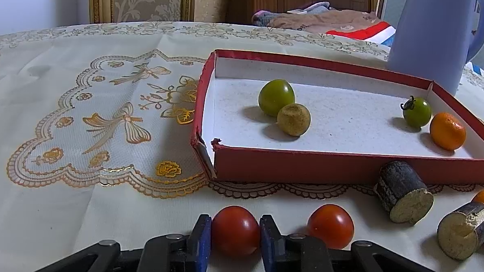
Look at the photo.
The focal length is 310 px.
Q: If this were one lens of a stereo pair, which would show the smaller disparity between left and right images: the small yellow fruit seen at 293,120 or the red cherry tomato seen at 234,226?
A: The small yellow fruit
Q: Would a student be correct in claiming the camera is closer to the green tomato seen at 277,94 than to the red cherry tomato seen at 234,226?
A: No
